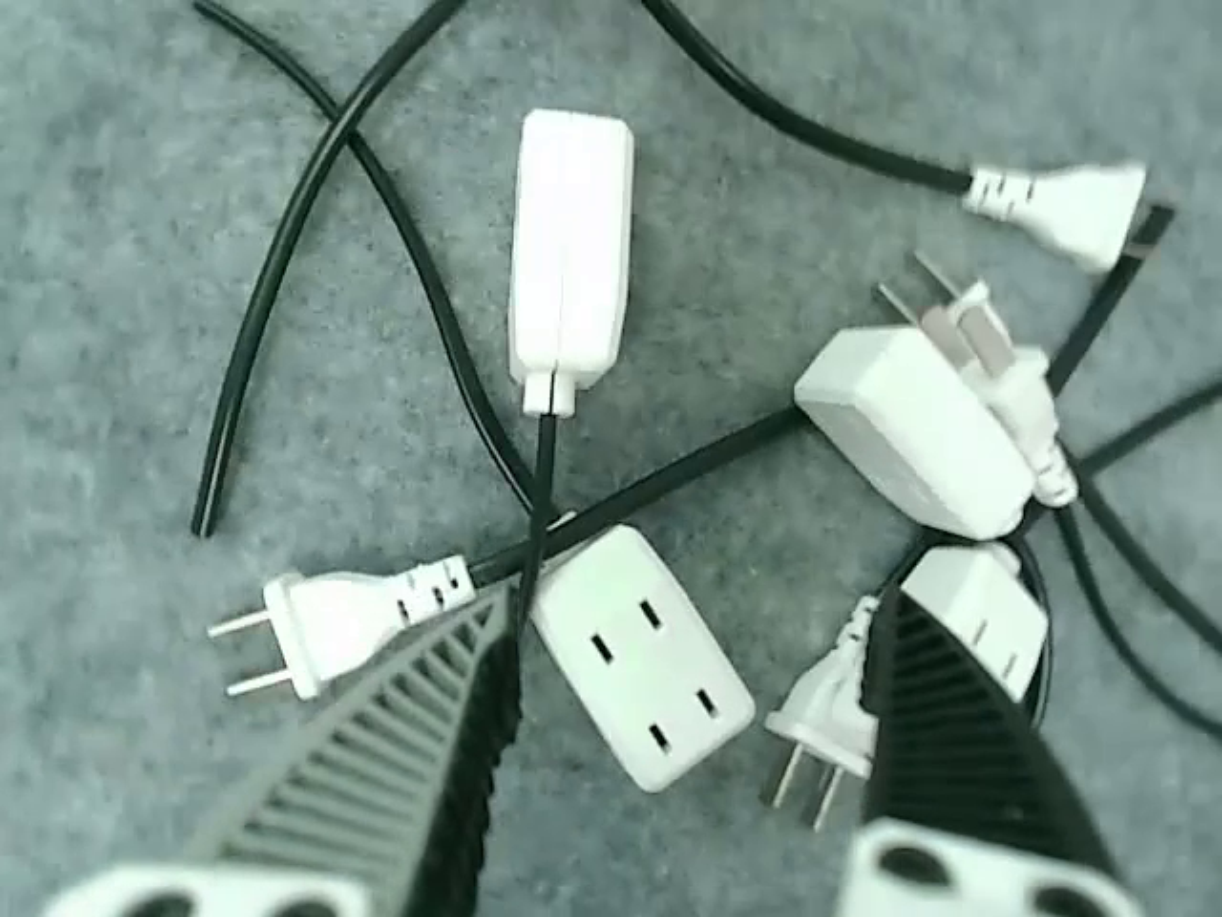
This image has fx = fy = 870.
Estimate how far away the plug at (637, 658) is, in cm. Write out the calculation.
Actual size ≈ 2.7 cm
Opposite edges: (579, 696), (701, 617)
Apparent size = sqrt((701 - 579)^2 + (696 - 617)^2) = 145 px
Distance = focal length * actual size / apparent size = 870 * 2.7 / 145 = 16.2 cm
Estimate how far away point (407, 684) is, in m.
0.10
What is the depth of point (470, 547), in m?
0.17
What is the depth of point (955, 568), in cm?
17.7
